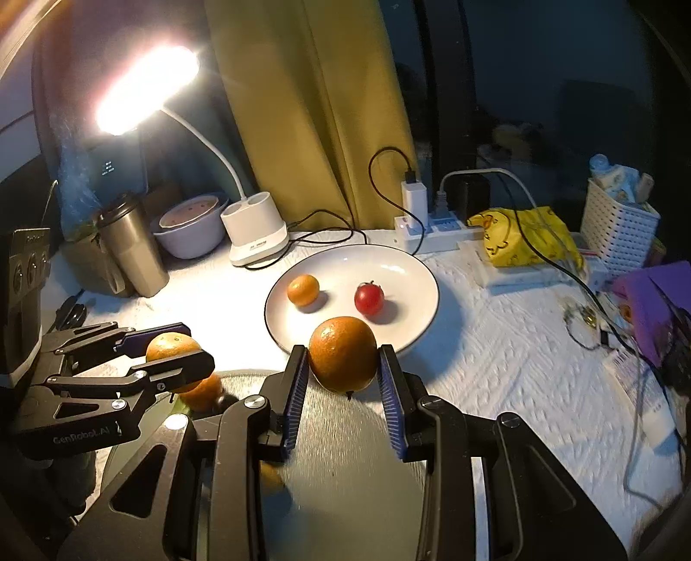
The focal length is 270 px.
Operator: What's the depth of the white power strip at pixel (x=432, y=231) in this frame in cm?
Robot: 34.2
Operator: how much further is the steel tumbler at pixel (x=132, y=246) than the yellow bag at pixel (x=504, y=244) from the cam
Report lengths in cm.
Robot: 4.8
Operator: 20 cm — is the red tomato at pixel (x=369, y=298) closer than that to the camera? Answer yes or no.
Robot: no
Operator: Judging from the image, how far is the yellow bag at pixel (x=504, y=244) from the surface at (x=374, y=364) in cm?
Robot: 23.4
Operator: Estimate the distance between the camera and the small orange kumquat-like fruit at pixel (x=303, y=290). Report lengths in cm.
Robot: 28.1
Operator: Checking: how far is the surface at (x=241, y=421) from my camera right now in cm?
Robot: 6.8
Operator: Say which is nearer to the lens: the surface at (x=528, y=120) or the surface at (x=514, y=291).
Robot: surface at (x=514, y=291)
Operator: Taking the white textured tablecloth at pixel (x=497, y=345) as the closer one, how much farther is the surface at (x=167, y=178) in cm?
Robot: 23.2
